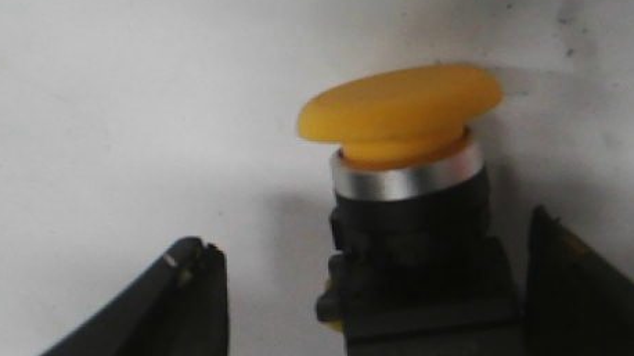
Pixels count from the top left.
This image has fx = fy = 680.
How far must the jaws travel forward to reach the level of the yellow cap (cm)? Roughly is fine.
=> 1 cm
